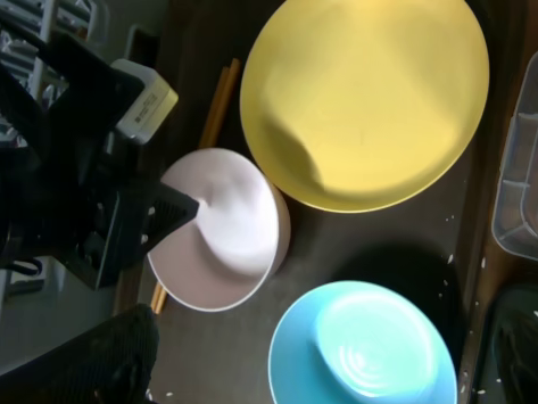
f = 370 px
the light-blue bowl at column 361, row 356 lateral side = right
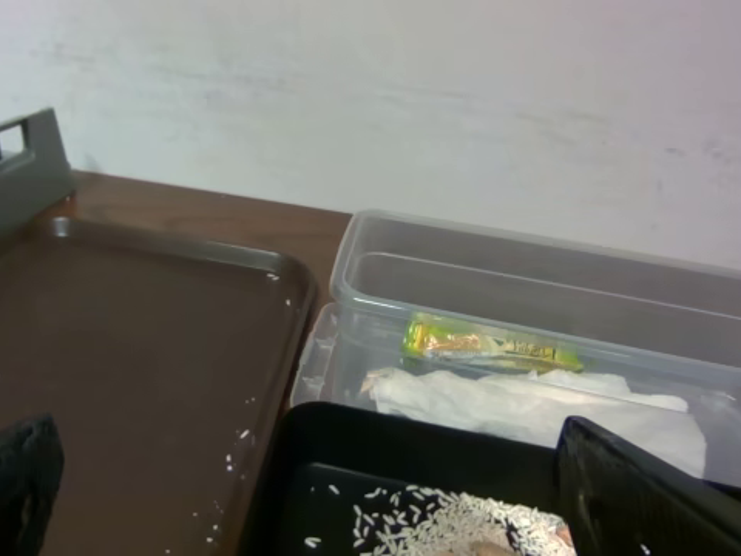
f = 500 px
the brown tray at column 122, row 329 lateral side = left
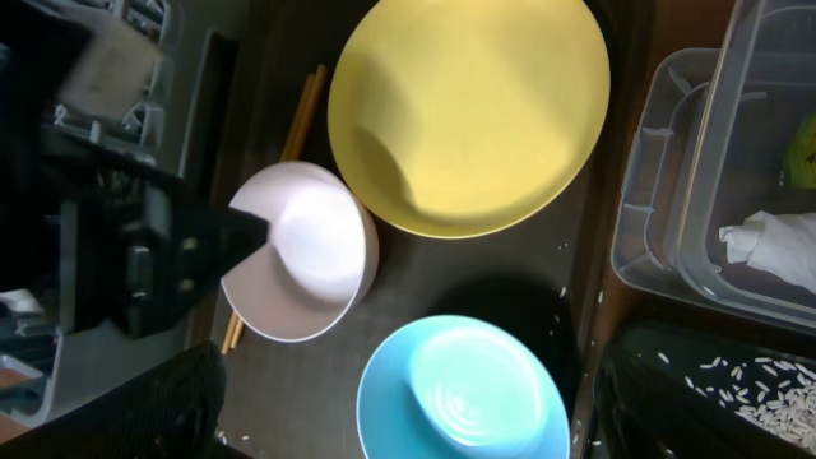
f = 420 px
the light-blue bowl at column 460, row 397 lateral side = right
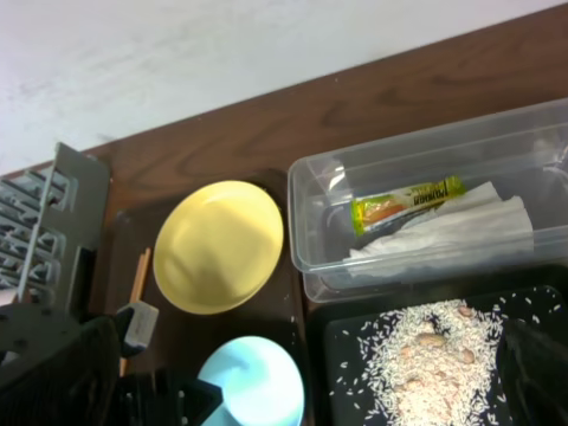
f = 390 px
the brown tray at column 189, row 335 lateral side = left
